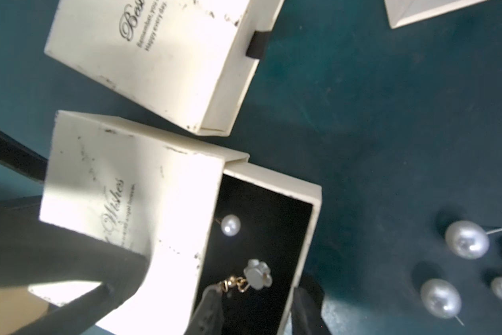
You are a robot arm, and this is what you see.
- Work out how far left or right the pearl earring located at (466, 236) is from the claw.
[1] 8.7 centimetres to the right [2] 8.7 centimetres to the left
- 1
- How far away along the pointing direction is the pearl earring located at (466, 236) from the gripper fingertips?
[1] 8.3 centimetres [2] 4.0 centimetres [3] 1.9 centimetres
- 3
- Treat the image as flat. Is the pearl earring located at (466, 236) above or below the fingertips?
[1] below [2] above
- 2
